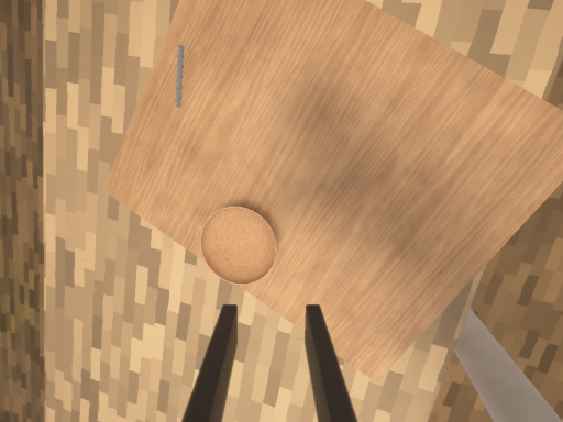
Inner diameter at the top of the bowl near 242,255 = 8cm
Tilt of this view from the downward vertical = 17°
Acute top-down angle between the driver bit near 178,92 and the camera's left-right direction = 82°
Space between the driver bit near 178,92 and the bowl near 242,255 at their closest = 12cm
